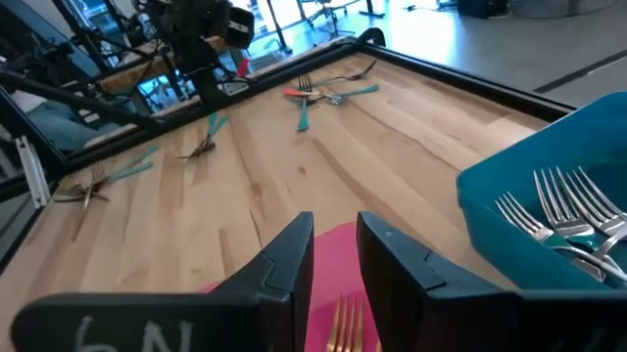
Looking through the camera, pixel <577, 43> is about 233 cm away.
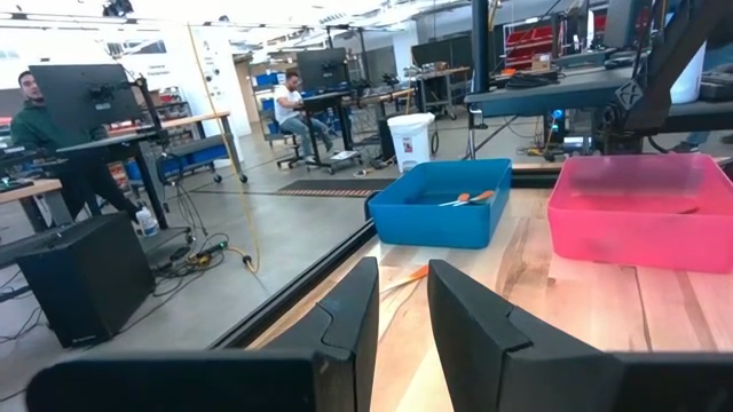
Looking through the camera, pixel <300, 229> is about 319 cm away.
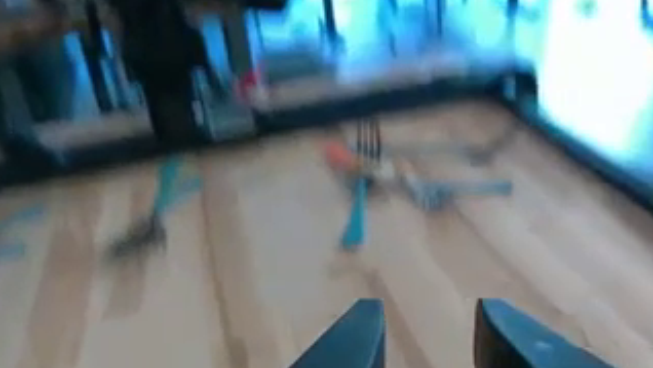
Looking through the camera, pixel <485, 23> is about 457 cm away.
